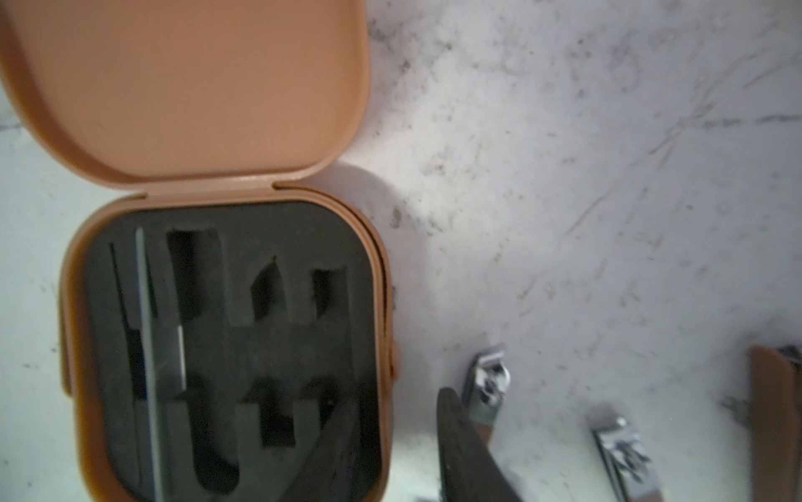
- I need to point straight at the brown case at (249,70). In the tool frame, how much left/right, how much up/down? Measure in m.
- left by 0.044 metres, up by 0.094 metres
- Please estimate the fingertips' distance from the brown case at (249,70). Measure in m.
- 0.108 metres
